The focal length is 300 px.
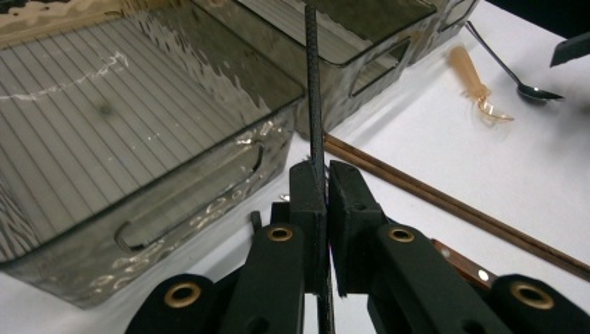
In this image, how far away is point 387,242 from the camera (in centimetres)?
6.5

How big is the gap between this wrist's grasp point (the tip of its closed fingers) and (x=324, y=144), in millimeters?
138

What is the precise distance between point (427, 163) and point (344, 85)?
0.107 metres

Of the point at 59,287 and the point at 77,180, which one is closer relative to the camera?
the point at 59,287

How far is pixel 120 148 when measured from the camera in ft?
0.711

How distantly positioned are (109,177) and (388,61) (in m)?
0.273

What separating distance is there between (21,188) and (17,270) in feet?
0.395

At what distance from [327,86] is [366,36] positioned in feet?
0.591

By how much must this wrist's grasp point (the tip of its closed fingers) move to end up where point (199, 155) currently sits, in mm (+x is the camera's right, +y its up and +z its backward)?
(-52, 13, -21)

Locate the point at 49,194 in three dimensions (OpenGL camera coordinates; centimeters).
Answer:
(-15.6, -1.7, -19.0)

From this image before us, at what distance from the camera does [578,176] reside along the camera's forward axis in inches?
11.30

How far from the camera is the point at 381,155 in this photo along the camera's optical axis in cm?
25.8

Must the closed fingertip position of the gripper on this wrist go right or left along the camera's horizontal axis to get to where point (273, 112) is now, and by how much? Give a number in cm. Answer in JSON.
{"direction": "left", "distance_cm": 2.1}

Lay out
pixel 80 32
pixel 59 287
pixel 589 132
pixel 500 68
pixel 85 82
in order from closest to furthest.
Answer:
pixel 59 287
pixel 85 82
pixel 80 32
pixel 589 132
pixel 500 68

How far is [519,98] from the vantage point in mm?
346

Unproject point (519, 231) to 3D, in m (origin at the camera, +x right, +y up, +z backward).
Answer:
(0.174, -0.050, -0.232)

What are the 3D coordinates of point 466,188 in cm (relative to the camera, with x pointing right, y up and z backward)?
(14.5, -1.8, -25.3)

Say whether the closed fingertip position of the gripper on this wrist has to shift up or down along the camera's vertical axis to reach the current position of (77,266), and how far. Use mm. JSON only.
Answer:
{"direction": "down", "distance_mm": 33}

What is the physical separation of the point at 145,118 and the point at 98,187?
0.065 metres

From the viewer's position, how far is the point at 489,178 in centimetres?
26.4

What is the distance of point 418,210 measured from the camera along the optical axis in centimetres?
23.0

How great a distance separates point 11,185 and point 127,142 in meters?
0.070

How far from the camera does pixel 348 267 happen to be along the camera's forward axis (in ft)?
0.250

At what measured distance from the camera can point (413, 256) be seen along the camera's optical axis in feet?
0.198

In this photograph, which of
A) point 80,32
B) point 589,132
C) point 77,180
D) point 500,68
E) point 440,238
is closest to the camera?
point 77,180

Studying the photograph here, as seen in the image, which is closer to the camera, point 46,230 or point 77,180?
point 46,230

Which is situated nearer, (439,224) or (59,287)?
(59,287)
